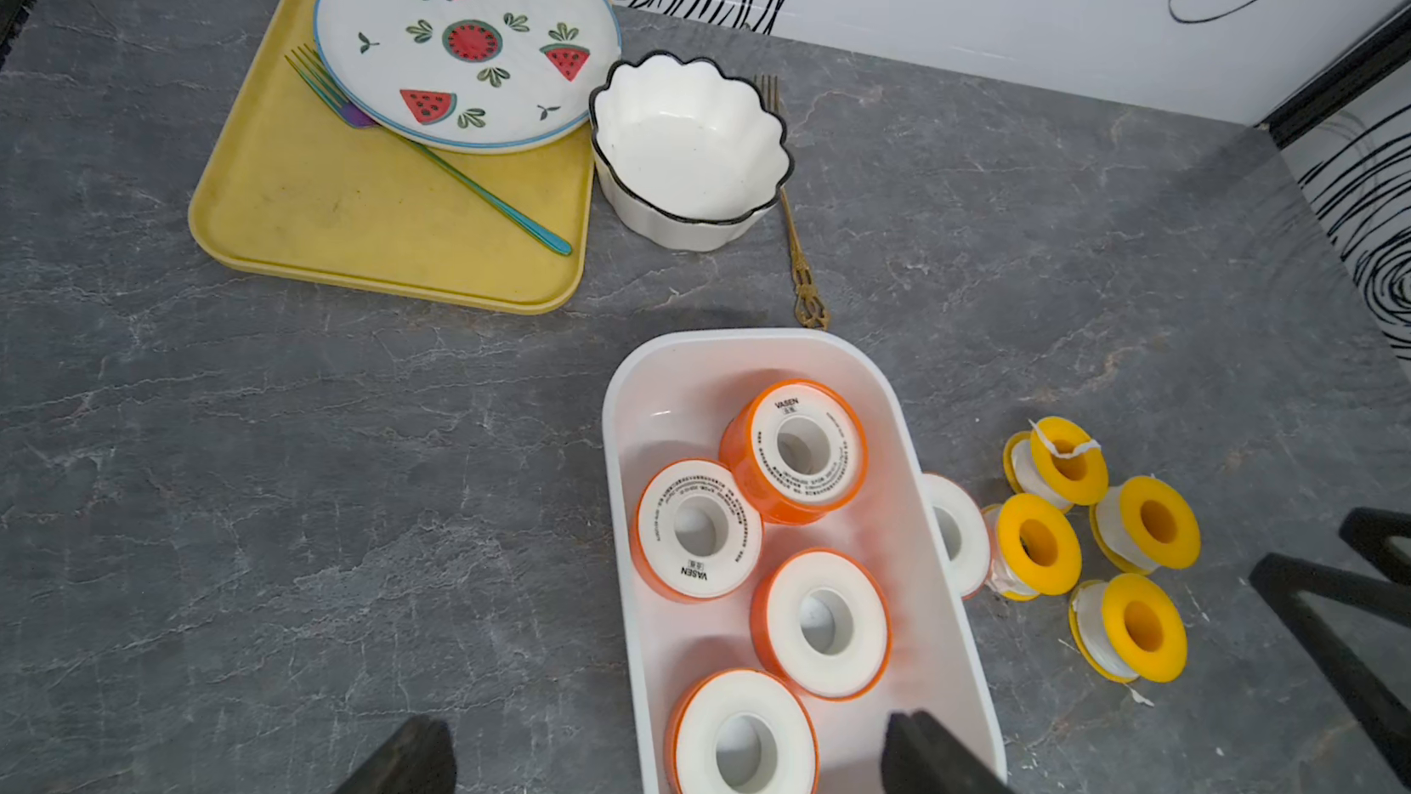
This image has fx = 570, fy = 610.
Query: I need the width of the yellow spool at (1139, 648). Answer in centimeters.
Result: Approximately 6.4 cm.
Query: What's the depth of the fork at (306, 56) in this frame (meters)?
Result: Approximately 0.384 m.
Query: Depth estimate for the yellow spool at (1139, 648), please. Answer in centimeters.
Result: Approximately 35.0 cm.
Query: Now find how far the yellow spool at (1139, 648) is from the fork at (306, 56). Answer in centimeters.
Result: Approximately 64.4 cm.
